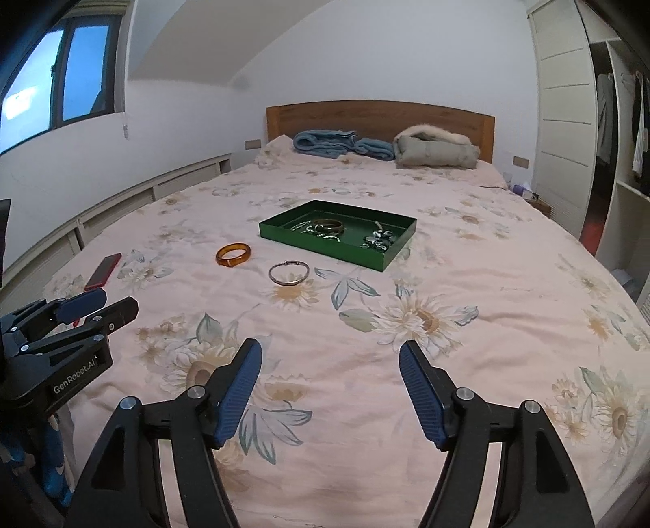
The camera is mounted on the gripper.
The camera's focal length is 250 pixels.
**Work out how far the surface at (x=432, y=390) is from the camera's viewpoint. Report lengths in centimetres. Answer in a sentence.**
In this image, the depth of the surface at (x=432, y=390) is roughly 8.0 centimetres.

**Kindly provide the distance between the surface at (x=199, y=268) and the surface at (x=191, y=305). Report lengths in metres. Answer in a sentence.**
The surface at (x=199, y=268) and the surface at (x=191, y=305) sit about 0.121 metres from each other.

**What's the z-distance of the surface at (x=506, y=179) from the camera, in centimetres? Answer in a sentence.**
Along the camera's viewing axis, the surface at (x=506, y=179) is 150.5 centimetres out.

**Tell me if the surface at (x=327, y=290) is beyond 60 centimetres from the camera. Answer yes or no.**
No.

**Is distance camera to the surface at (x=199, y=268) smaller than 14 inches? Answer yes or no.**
No.

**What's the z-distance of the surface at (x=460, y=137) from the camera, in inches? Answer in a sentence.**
The camera sees the surface at (x=460, y=137) at a depth of 51.2 inches.

